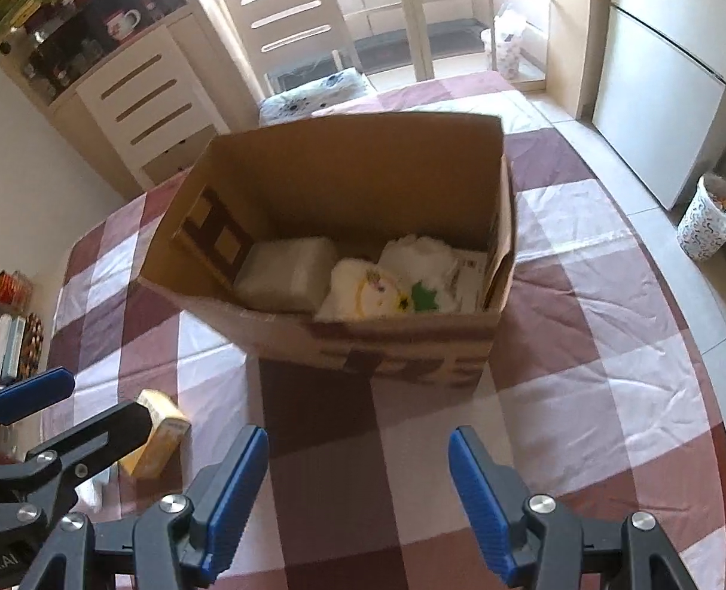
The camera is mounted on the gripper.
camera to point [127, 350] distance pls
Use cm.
~39.6 cm
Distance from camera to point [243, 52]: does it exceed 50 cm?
Yep
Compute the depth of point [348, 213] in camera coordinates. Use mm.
~328 mm
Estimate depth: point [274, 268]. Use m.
~0.308 m
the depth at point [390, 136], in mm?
~241 mm
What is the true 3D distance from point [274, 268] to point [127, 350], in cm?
~26.1 cm
